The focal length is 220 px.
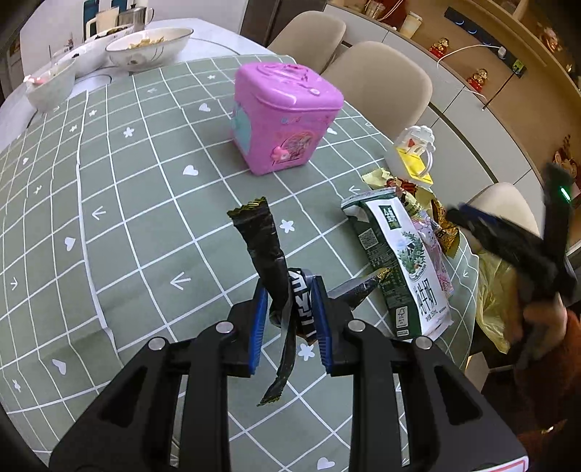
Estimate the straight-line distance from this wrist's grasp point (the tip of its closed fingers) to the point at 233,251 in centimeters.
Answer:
6.2

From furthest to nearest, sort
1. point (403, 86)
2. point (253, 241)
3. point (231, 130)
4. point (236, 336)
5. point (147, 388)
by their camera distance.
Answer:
point (403, 86) → point (231, 130) → point (253, 241) → point (236, 336) → point (147, 388)

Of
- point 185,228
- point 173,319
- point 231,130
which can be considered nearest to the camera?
point 173,319

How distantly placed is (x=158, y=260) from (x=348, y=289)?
13.8cm

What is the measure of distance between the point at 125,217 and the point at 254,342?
0.521ft

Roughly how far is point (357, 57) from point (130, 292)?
96.8 centimetres

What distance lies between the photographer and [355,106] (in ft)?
2.484

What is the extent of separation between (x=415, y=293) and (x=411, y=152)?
213mm

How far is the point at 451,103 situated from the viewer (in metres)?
0.609

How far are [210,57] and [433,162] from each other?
0.934 m

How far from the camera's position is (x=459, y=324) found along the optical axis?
0.657 feet

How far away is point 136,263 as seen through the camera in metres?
0.142

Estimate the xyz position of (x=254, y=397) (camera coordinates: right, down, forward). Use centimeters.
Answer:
(-2.4, 11.8, 12.5)

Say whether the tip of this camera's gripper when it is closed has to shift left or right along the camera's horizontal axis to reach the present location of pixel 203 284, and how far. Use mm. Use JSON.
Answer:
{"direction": "left", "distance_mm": 62}

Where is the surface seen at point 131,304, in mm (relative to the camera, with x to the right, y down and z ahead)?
(-115, 54, 128)

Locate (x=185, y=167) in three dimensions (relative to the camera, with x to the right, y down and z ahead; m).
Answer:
(-0.099, -0.061, 0.194)

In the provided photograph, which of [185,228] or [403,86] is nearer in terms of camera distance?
[185,228]

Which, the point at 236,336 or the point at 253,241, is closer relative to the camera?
the point at 236,336

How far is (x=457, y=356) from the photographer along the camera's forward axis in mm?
181

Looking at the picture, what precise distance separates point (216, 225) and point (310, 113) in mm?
117

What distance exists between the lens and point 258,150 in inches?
7.23

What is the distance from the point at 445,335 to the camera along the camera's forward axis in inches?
7.41

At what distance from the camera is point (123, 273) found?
13.5 centimetres

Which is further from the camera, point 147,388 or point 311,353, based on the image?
point 311,353

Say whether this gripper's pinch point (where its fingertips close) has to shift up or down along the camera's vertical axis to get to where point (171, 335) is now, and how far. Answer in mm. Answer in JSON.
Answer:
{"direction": "down", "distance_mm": 38}

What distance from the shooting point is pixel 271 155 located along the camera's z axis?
18.7 centimetres

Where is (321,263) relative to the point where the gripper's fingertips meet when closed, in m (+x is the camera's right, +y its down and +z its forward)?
(0.029, -0.007, 0.059)
